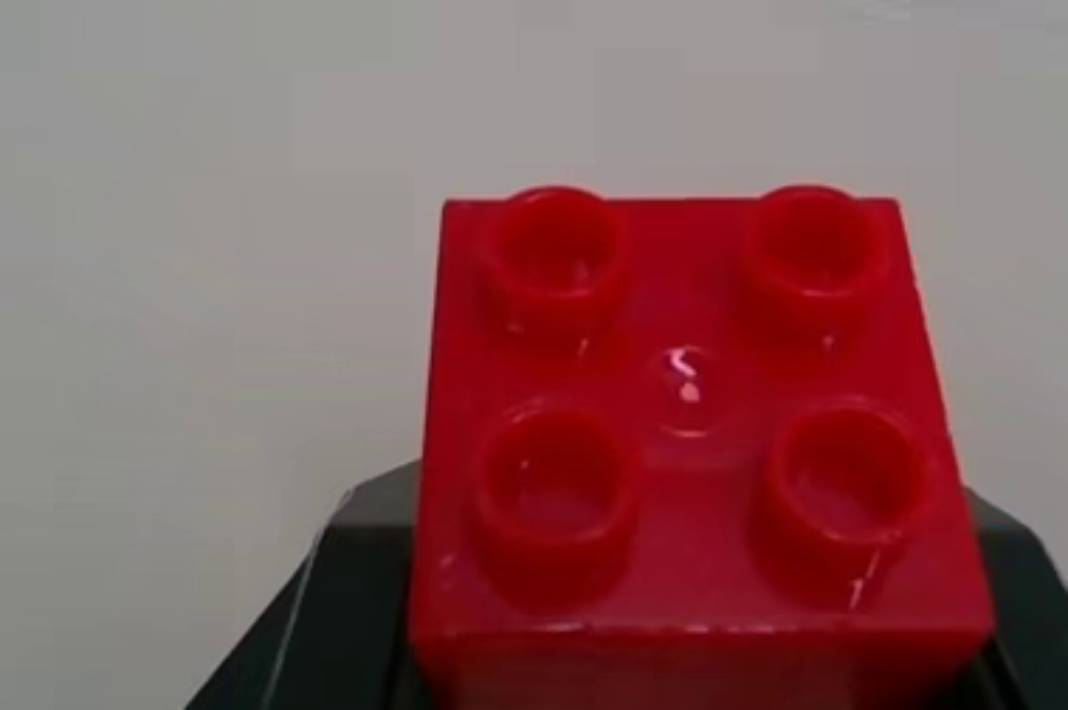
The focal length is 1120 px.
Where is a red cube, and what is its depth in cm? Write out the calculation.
Position in the image: (697, 570)
Edges: (422, 499), (963, 493)
Size in the image = √((963 − 422)² + (499 − 493)²) = 541 px
Physical size ≈ 3.2 cm
Depth = focal length × physical size ÷ size in the image = 1120 × 3.2 ÷ 541 = 6.6 cm
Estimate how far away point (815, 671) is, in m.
0.065
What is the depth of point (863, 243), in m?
0.073
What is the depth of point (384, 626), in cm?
6.4
